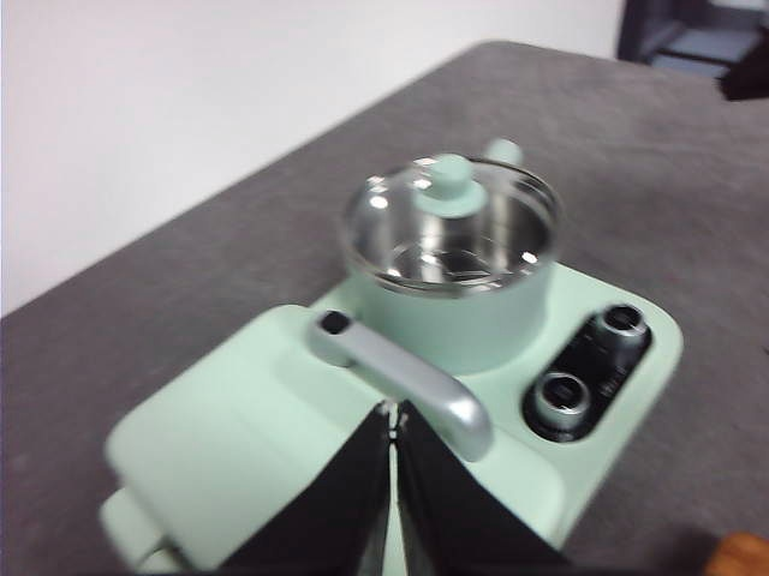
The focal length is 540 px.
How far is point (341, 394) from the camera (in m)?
0.361
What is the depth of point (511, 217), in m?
0.428
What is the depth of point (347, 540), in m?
0.073
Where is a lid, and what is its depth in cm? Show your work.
Position in the image: (476, 240)
Opposite edges: (345, 212), (554, 238)
Span in pixels = sqrt((554 - 345)^2 + (238 - 212)^2) = 211 px
Physical span: about 15.4 cm
Depth = focal length * physical span / span in pixels = 540 * 15.4 / 211 = 39.4 cm
